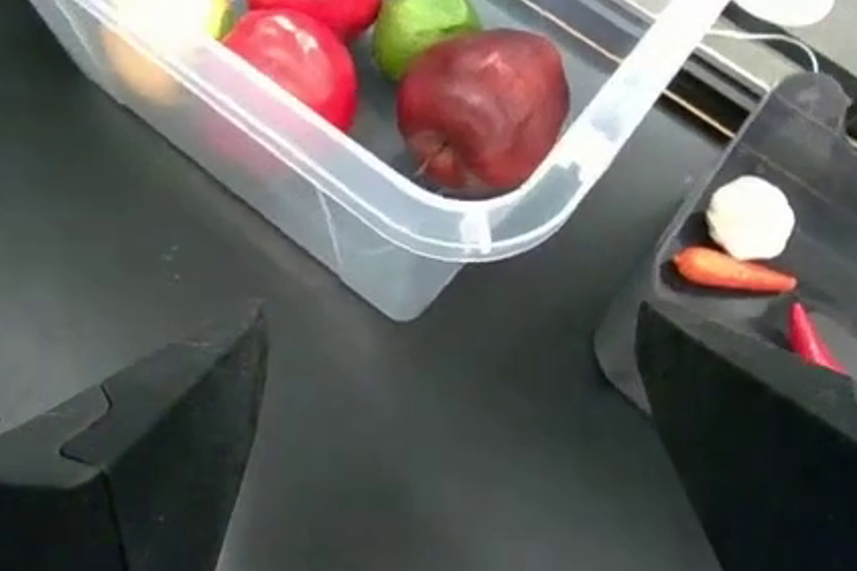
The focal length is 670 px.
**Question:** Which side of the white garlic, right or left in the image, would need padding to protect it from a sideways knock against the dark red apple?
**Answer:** left

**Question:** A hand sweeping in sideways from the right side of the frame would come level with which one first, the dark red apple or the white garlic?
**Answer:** the white garlic

